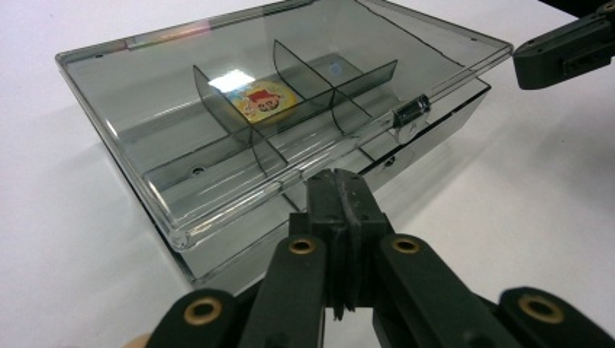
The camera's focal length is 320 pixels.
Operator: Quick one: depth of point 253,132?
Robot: 6 inches
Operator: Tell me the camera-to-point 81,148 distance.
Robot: 7 inches
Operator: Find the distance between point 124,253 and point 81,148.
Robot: 3 inches
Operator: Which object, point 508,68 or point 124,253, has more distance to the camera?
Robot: point 508,68
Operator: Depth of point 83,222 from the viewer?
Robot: 6 inches
